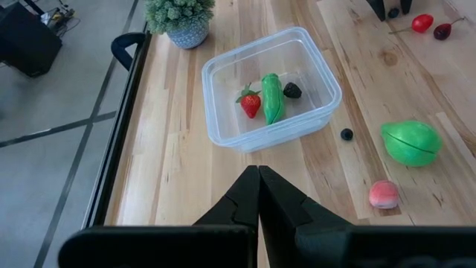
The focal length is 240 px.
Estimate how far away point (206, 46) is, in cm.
52.0
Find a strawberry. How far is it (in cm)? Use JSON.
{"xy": [251, 103], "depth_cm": 36.4}
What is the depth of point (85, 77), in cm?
264.0
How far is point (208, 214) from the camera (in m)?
0.064
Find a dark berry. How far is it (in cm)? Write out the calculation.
Location: (292, 90)
Edge pixels: (284, 87), (300, 95)
Span in the image = √((300 − 284)² + (95 − 87)²) = 18 px
Real span ≈ 2.7 cm
Distance = focal length × real span ÷ span in the image = 240 × 2.7 ÷ 18 = 36.0 cm
